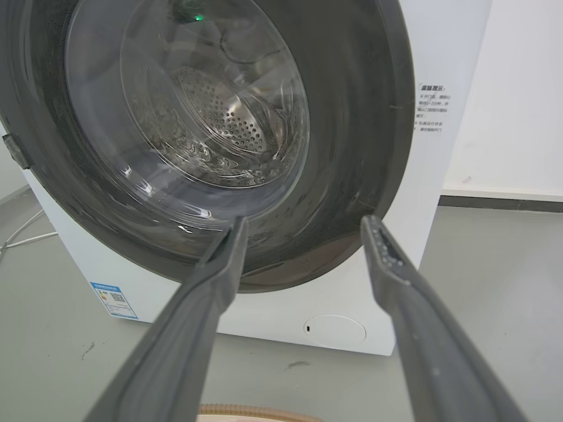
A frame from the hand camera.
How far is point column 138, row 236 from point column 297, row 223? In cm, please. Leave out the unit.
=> 26.2
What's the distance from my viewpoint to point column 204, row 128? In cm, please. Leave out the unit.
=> 42.0
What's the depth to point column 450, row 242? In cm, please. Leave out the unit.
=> 82.0
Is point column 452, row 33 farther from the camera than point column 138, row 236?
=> no
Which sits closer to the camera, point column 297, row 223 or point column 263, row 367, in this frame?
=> point column 297, row 223
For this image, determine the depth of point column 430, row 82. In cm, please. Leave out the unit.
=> 26.5
